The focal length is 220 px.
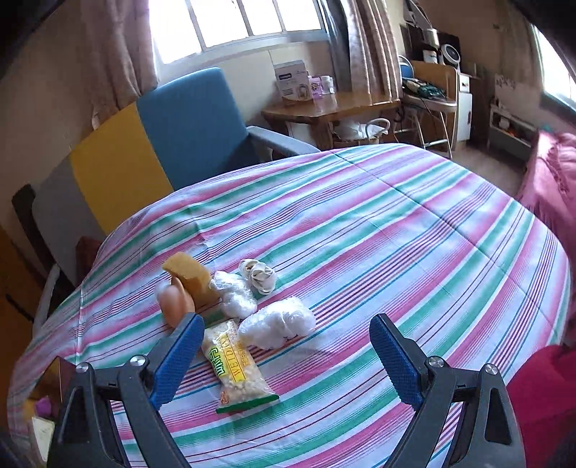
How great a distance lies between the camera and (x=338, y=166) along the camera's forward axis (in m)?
0.432

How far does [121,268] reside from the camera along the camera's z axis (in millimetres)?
349

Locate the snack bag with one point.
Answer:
(235, 364)

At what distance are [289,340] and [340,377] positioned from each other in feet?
0.217

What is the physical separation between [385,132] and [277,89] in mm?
641

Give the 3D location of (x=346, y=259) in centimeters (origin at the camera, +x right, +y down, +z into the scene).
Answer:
(7.6, 0.9, 27.3)

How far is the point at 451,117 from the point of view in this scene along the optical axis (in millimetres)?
1135

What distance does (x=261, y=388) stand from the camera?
173 mm

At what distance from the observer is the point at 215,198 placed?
40.2cm

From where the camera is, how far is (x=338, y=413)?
0.154 m

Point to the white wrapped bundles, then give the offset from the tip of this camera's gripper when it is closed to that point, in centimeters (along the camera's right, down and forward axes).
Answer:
(277, 322), offset (-1.0, 3.0, 7.0)

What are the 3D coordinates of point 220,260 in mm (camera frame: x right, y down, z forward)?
(-99, 13, 323)

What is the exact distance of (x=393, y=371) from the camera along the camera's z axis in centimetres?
8.0

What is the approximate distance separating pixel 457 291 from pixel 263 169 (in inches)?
16.34

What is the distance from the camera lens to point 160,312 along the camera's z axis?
0.921 feet

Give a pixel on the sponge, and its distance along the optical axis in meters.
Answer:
(190, 279), 0.235 meters

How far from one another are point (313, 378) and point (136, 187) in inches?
35.25

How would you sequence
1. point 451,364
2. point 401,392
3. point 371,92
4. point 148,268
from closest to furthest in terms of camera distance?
1. point 401,392
2. point 451,364
3. point 148,268
4. point 371,92

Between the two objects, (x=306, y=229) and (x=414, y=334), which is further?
(x=306, y=229)

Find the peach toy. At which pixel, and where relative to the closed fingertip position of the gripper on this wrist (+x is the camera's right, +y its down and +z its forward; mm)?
(174, 302), offset (-130, 22, 98)

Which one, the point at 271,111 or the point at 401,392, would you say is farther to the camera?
the point at 271,111
